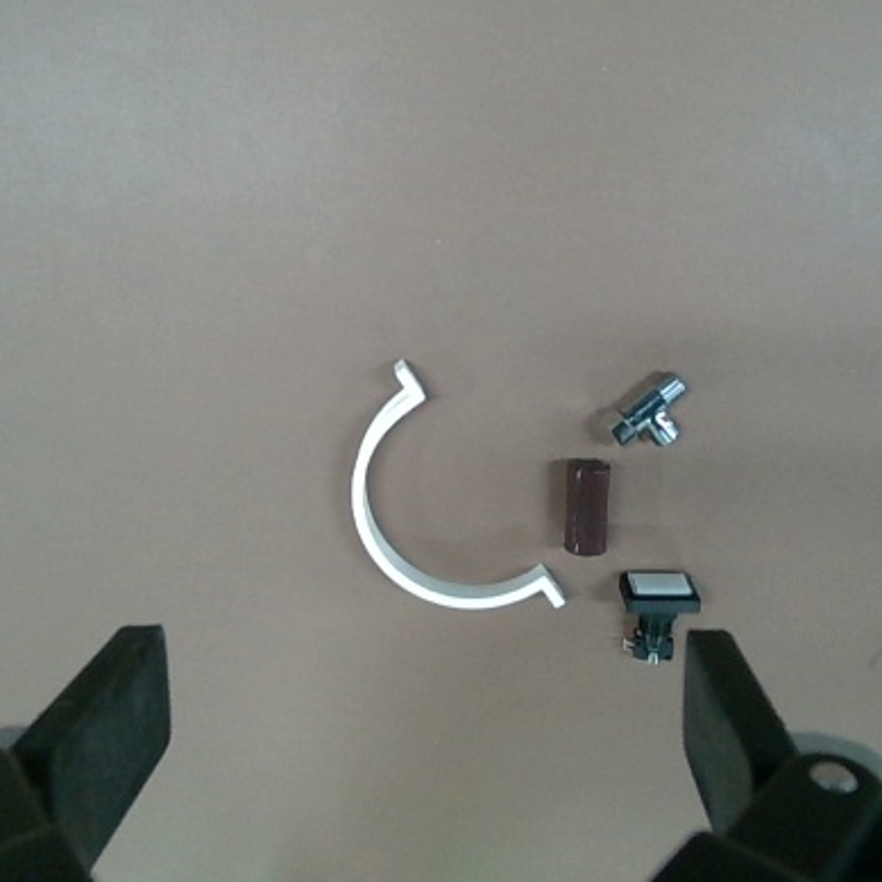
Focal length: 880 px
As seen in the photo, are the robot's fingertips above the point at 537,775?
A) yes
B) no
A
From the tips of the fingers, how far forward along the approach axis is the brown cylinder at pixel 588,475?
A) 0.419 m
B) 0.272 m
A
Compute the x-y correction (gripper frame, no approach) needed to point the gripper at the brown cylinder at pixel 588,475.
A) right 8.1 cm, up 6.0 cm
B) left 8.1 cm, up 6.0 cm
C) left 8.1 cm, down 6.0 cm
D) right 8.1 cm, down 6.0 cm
D
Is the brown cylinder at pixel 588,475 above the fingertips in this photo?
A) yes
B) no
A
